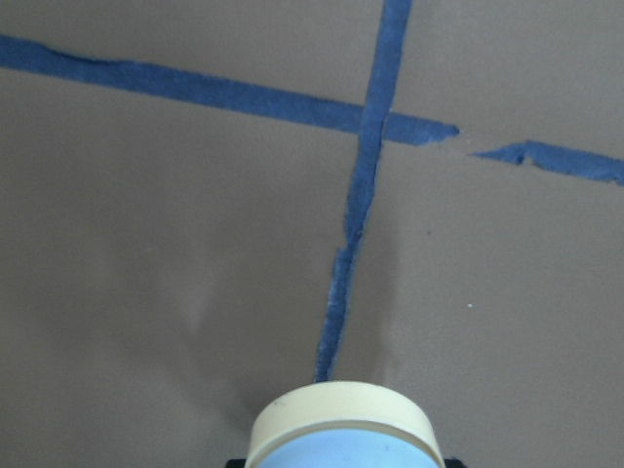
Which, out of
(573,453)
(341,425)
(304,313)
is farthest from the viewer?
(573,453)

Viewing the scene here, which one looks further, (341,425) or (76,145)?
(76,145)

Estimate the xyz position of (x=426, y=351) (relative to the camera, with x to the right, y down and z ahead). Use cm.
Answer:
(4.5, 4.6, 18.1)

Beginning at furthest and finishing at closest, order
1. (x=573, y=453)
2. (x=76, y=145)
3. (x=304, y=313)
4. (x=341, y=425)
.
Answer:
1. (x=573, y=453)
2. (x=304, y=313)
3. (x=76, y=145)
4. (x=341, y=425)

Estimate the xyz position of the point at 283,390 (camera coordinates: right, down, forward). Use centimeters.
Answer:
(-1.1, 6.0, 17.5)

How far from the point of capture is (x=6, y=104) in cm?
14.5

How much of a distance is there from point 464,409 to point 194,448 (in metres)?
0.111

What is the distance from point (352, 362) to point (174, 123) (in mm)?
109

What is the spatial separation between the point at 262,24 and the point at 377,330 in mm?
117

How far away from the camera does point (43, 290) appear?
0.516ft

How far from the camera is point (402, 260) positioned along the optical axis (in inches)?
6.79

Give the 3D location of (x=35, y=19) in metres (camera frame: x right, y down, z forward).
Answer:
(-0.087, -0.068, 0.141)

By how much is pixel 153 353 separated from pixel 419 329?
10.2cm

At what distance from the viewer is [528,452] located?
0.199 m

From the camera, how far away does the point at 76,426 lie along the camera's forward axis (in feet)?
0.553

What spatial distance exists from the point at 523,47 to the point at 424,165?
0.180ft

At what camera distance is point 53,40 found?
0.469 feet

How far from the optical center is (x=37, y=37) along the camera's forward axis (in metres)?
0.142

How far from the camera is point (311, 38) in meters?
0.153

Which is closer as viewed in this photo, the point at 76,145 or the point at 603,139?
the point at 76,145

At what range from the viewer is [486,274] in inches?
7.05

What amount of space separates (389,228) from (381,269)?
1.6 centimetres
